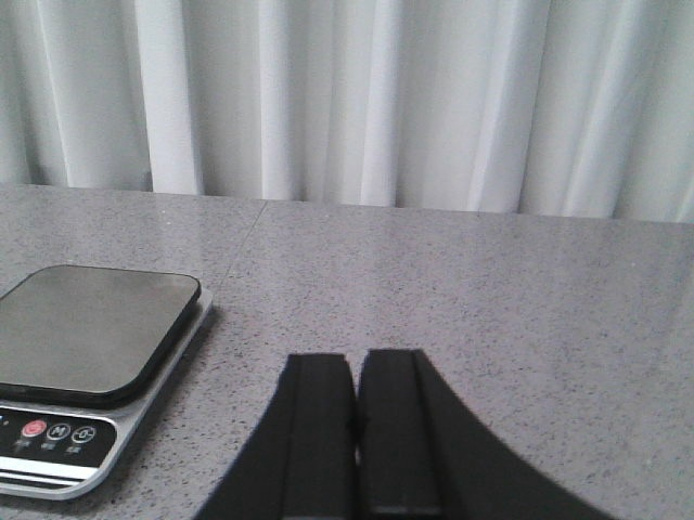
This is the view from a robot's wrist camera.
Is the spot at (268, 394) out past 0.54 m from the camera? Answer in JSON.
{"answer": false}
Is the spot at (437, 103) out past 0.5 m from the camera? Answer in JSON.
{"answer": true}
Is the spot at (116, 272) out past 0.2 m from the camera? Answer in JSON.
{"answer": true}
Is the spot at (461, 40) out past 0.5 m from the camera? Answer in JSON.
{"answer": true}
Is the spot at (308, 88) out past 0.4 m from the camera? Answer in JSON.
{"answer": true}
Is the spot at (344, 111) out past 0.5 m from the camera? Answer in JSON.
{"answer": true}
